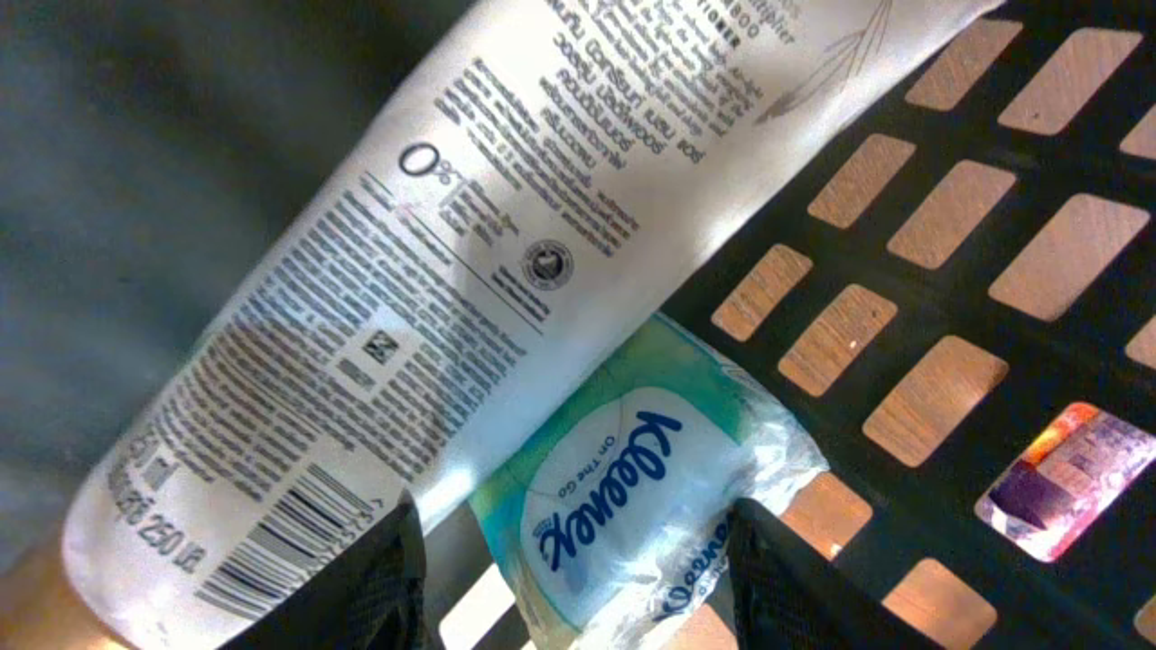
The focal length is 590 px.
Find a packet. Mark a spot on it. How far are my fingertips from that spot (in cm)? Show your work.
Where the fingertips would meet: at (574, 533), depth: about 9.5 cm
Packet: at (672, 439), depth: about 8.9 cm
Forward = object depth - fingertip depth = 8.9 - 9.5 = -0.6 cm
Right of the fingertips: about 1.5 cm
Down from the fingertips: about -1.7 cm
Total distance = sqrt(forward^2 + right^2 + down^2) = sqrt((-0.6)^2 + 1.5^2 + (-1.7)^2) = 2.3 cm
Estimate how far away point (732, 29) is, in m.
0.096
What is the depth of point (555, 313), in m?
0.095
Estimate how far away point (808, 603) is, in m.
0.065
